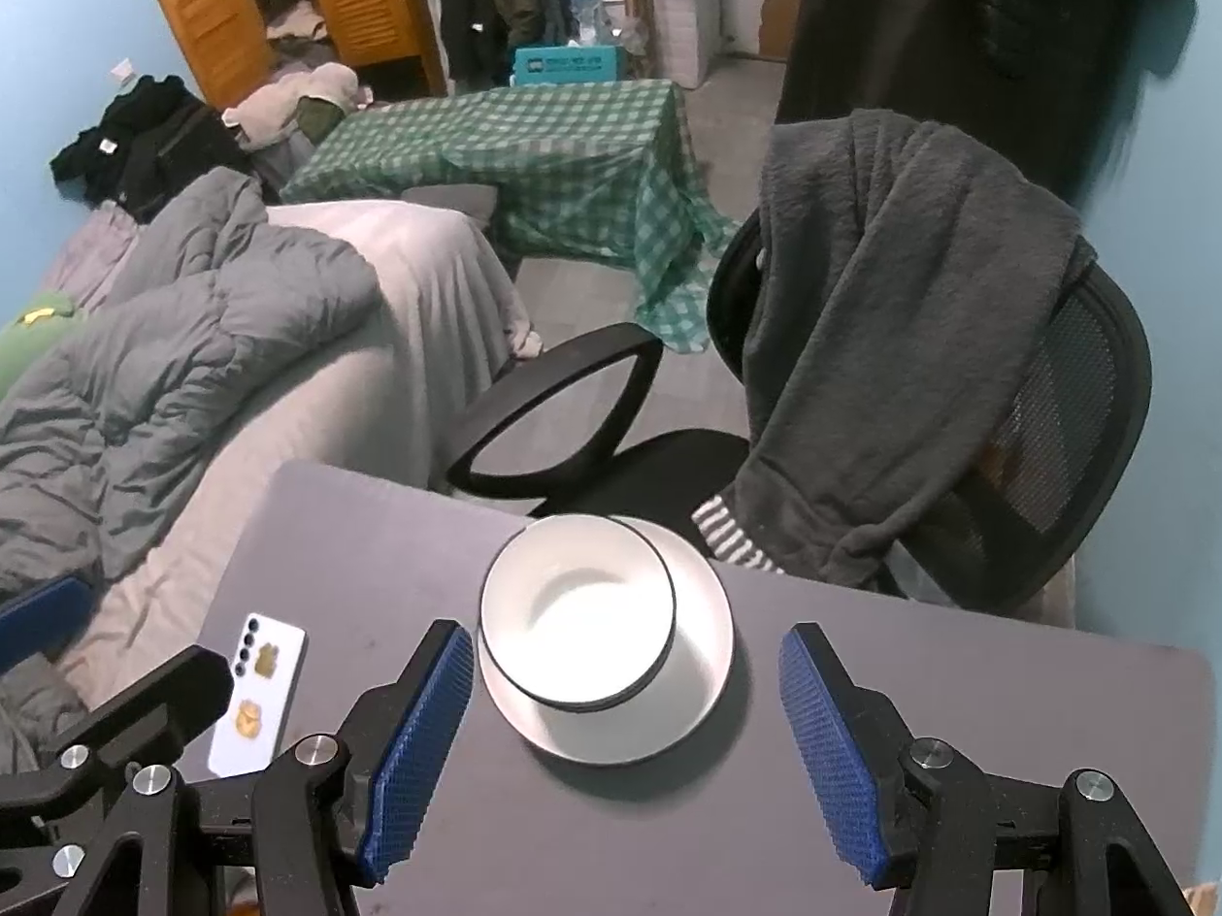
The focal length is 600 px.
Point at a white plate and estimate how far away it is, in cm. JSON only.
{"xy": [681, 695], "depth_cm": 34.4}
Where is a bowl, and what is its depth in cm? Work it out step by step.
Position in the image: (579, 594)
Edge pixels: (479, 612), (675, 612)
Apparent span = 675 − 479 = 196 px
Real span ≈ 10.5 cm
Depth = focal length × real span ÷ apparent span = 600 × 10.5 ÷ 196 = 32.1 cm
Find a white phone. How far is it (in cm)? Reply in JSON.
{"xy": [266, 660], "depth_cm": 41.7}
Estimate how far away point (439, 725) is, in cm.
8.8
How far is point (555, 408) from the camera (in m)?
1.327
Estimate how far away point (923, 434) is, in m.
0.475
